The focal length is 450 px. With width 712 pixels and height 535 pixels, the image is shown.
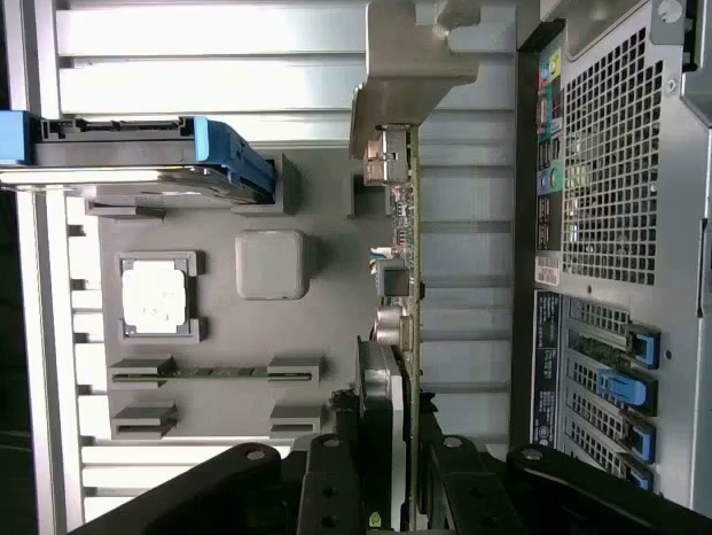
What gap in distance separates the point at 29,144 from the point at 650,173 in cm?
25.0

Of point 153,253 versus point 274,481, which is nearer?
point 274,481

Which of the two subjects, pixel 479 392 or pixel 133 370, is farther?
pixel 479 392

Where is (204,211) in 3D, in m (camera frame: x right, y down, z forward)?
(-0.108, -0.040, 0.324)

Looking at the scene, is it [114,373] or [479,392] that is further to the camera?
[479,392]

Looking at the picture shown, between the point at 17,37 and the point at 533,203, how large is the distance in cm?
38.7

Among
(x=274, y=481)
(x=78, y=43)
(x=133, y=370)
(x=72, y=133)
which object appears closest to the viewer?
(x=274, y=481)

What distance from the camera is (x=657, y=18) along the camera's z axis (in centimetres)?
17.0

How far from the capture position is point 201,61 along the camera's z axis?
0.325m

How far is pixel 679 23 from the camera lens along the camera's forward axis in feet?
0.557

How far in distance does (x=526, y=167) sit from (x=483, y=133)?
0.041 meters

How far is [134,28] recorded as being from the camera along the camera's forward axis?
32.5cm

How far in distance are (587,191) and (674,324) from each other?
3.74 inches

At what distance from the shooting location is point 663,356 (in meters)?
0.181

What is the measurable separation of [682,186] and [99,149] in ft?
0.736

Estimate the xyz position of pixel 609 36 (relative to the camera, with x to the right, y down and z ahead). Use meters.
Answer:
(0.125, -0.114, 0.221)

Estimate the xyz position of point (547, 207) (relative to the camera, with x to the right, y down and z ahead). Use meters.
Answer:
(0.125, -0.039, 0.293)

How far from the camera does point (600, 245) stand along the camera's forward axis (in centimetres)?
23.3

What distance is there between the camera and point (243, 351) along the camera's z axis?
331 mm

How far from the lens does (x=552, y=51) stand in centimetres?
28.4

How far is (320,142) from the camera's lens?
0.327 meters

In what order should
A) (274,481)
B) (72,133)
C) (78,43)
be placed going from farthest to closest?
(78,43) → (72,133) → (274,481)

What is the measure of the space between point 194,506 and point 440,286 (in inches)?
10.57
